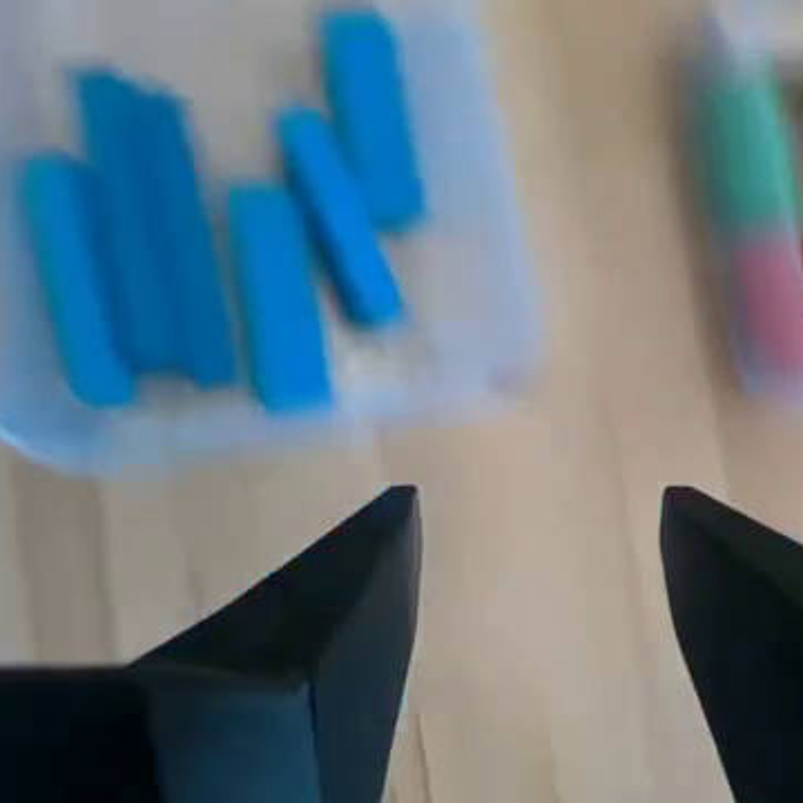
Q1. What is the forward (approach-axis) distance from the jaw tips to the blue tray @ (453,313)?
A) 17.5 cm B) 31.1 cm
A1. A

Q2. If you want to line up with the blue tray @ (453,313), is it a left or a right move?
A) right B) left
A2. B

